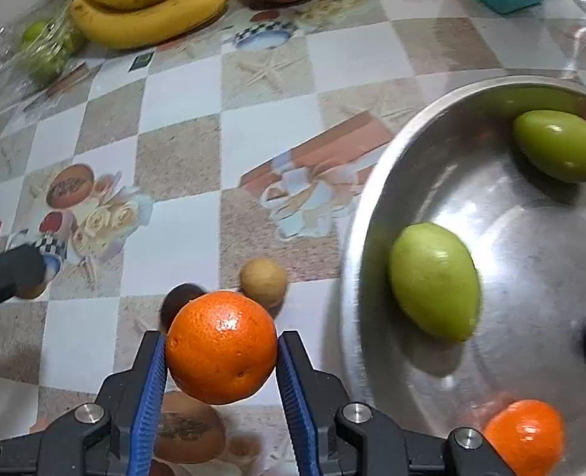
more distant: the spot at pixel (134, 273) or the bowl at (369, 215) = the spot at pixel (134, 273)
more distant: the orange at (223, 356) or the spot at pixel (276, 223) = the spot at pixel (276, 223)
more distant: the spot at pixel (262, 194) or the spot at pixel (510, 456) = the spot at pixel (262, 194)
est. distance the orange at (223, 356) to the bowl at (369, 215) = 9cm
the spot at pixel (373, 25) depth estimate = 25cm
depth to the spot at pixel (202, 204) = 22cm
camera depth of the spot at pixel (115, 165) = 25cm
